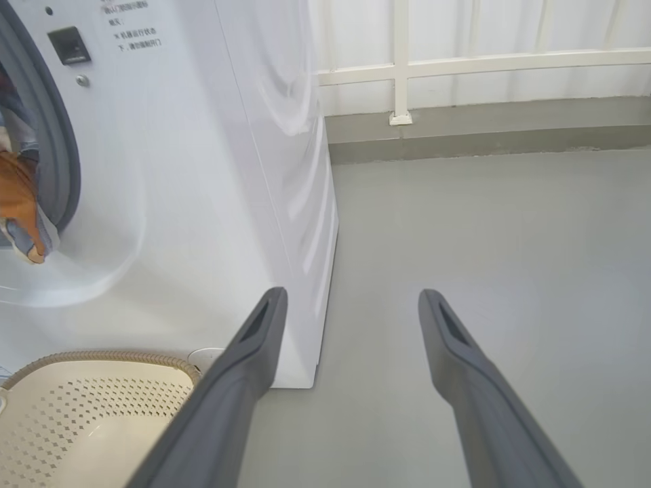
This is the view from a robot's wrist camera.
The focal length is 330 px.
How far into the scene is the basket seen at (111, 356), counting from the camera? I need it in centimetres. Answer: 43.1
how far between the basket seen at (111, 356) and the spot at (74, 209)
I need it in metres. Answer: 0.209
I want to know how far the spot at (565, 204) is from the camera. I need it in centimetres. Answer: 72.2
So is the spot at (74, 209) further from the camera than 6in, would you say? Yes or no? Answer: Yes
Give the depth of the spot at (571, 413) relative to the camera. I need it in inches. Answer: 16.1
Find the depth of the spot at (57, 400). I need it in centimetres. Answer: 46.7
